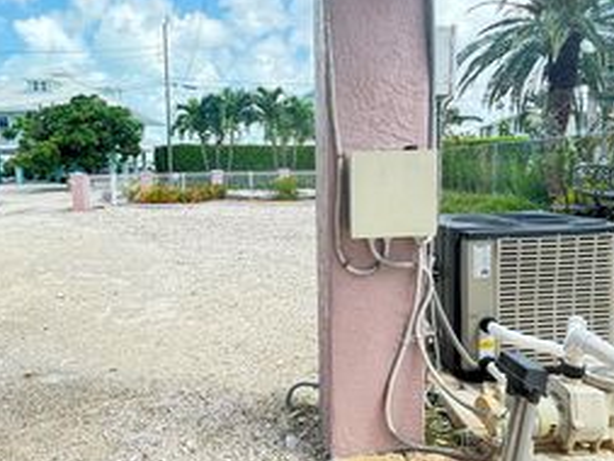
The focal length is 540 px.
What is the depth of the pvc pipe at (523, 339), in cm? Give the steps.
Edge pixels: (479, 327), (565, 357)
Physical size ≈ 31.9 cm
Size in pixels = sqrt((565 - 479)^2 + (357 - 327)^2) = 91 px
Depth = focal length * physical size / size in pixels = 540 * 31.9 / 91 = 189.3 cm
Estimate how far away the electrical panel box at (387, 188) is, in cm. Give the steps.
Edge pixels: (347, 197), (439, 197)
Physical size ≈ 28.3 cm
Size in pixels = 439 - 347 = 92 px
Depth = focal length * physical size / size in pixels = 540 * 28.3 / 92 = 166.1 cm
